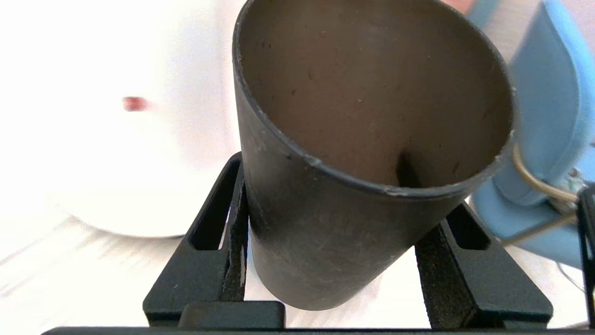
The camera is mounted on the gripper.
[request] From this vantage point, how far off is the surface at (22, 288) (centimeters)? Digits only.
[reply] 20.7
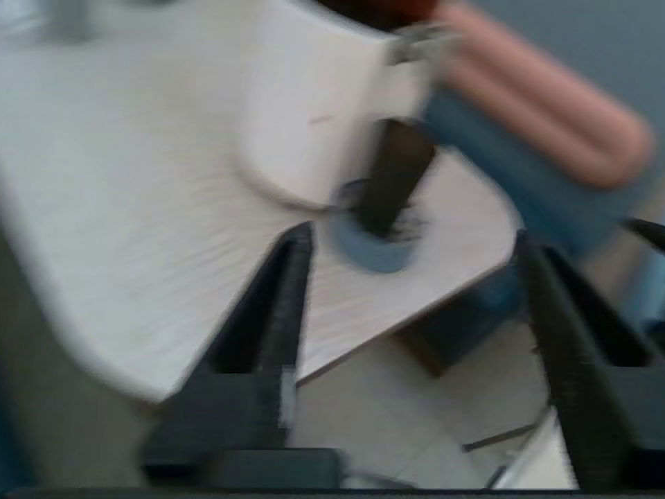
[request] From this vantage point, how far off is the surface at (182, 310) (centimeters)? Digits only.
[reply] 45.1
